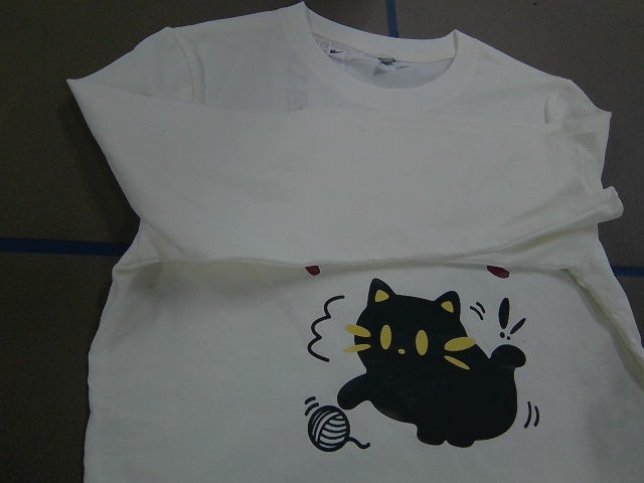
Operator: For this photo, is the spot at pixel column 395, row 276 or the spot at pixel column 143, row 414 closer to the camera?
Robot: spot at pixel column 143, row 414
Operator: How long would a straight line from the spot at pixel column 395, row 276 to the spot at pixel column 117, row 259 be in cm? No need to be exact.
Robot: 21
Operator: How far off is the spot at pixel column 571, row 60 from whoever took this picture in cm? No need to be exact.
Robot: 53
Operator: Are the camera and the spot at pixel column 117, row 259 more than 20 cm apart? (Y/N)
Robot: Y.
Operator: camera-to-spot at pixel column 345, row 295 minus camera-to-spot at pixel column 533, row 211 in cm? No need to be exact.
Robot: -8
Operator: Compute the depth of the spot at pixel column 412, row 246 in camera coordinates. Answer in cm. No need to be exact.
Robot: 40
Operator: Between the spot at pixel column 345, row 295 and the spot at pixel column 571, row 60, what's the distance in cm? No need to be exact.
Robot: 40
